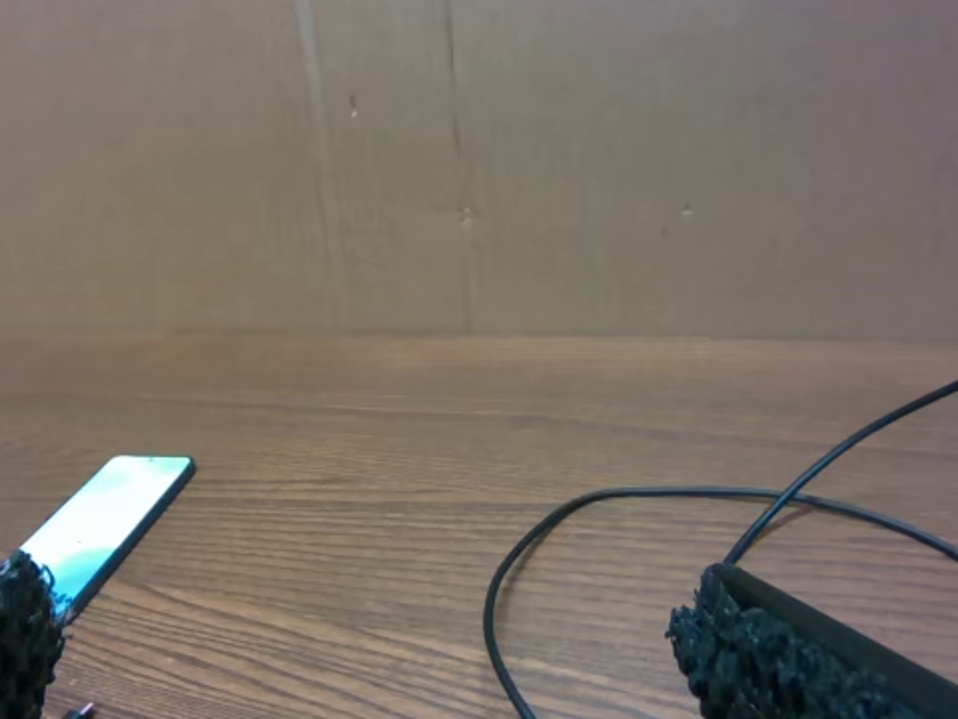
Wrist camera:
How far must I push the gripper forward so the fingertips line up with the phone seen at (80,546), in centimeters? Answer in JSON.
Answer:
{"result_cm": 25.0}
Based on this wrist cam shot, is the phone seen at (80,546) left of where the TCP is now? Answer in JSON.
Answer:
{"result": true}
